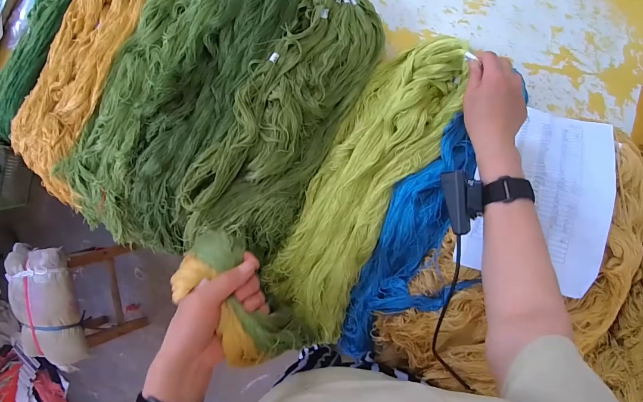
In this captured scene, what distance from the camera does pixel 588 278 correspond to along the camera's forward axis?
38.0 cm

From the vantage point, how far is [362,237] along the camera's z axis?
0.530m

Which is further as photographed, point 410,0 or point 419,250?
point 410,0

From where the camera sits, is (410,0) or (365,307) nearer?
(365,307)

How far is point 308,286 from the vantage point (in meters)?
0.526

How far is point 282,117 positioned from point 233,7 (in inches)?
8.39

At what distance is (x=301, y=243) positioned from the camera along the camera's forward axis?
21.30 inches

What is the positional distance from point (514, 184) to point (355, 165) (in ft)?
0.812

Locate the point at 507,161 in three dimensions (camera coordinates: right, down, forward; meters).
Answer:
(0.205, -0.045, 0.367)

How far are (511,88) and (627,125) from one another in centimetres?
42.2

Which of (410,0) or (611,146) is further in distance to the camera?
(410,0)

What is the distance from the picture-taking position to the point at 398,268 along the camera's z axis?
0.538 m

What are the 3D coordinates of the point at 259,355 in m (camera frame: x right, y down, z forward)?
(-0.067, 0.167, 0.369)

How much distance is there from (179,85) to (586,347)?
761mm

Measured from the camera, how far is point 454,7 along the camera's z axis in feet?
1.901

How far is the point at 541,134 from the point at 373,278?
34.4cm

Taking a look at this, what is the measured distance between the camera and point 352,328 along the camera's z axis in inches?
21.30

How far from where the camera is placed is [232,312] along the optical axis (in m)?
0.337

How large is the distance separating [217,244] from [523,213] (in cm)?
31.4

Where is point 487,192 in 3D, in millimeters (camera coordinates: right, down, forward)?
(175, -11, 360)

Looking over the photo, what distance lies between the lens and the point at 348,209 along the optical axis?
544 mm
